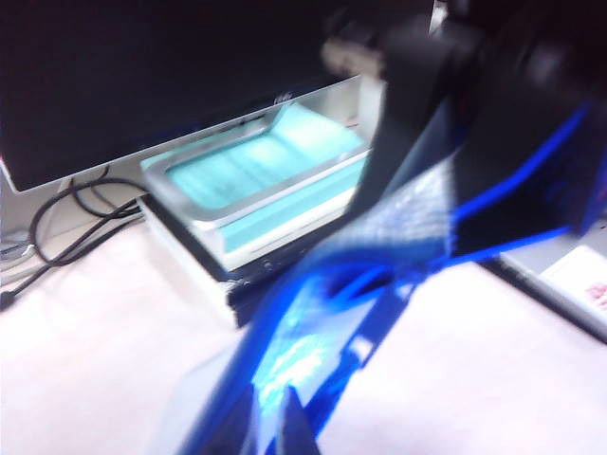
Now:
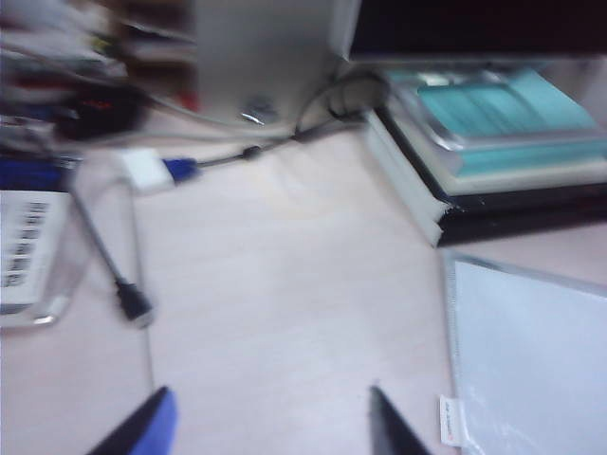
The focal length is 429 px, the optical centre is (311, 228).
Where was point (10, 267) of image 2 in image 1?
out of view
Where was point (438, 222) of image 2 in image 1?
[228, 303]
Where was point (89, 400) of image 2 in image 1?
out of view
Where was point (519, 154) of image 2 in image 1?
[285, 205]
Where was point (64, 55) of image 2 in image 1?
out of view
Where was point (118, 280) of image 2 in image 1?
out of view
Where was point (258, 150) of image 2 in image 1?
[8, 295]
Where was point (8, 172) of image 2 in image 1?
out of view
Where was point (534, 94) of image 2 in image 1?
[297, 131]
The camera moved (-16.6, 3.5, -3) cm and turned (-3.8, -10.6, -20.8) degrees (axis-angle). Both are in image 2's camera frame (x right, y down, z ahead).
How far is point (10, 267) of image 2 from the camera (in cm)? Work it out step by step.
Same point in image 1: out of view, so can't triangulate
Depth by eye ≈ 36.6 cm
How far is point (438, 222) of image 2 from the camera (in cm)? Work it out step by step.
Same point in image 1: (228, 303)
Lens distortion: small
Corrected for the turn = (228, 303) rotated by (3.8, 10.6, 20.8) degrees = (292, 254)
Shift in x = 292 − 438 = -146 px
Pixels from centre = 292 − 311 = -19 px
Depth = (focal length × move right − pixels from centre × move ahead) / shift = (429 × (-16.6) − (-19) × (-3)) / (-146) = (-7121.4 − 57) / (-146) = -7178.4 / (-146) = 49.2 cm
